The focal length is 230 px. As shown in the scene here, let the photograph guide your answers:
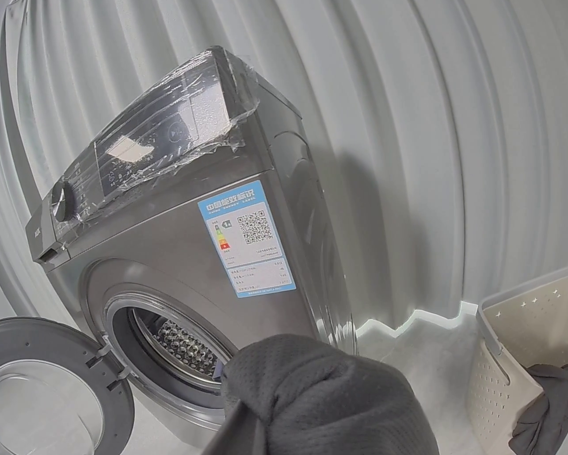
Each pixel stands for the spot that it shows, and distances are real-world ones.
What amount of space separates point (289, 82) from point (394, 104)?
1.055 ft

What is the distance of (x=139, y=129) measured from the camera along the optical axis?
0.199m

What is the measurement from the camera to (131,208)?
23.2cm

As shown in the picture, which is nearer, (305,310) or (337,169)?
(305,310)

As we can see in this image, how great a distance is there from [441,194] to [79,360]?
104.7 centimetres

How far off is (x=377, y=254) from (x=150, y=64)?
103.6cm

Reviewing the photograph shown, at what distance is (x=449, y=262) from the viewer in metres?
0.681

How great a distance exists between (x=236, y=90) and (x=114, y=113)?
90.4 cm

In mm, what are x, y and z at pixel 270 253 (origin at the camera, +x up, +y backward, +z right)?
(-24, -213, -12)

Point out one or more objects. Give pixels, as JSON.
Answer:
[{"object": "cream laundry basket", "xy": [547, 336]}]

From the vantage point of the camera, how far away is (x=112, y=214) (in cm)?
24.2

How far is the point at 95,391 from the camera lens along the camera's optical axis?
331 millimetres

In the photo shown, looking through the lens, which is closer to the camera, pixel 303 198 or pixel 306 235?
pixel 306 235

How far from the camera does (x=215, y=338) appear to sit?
28.7 cm

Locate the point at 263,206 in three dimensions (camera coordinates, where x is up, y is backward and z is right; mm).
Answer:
(19, -200, -18)

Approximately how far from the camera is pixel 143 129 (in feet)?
0.646

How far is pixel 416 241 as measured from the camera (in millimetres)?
752

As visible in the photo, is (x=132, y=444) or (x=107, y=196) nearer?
(x=107, y=196)
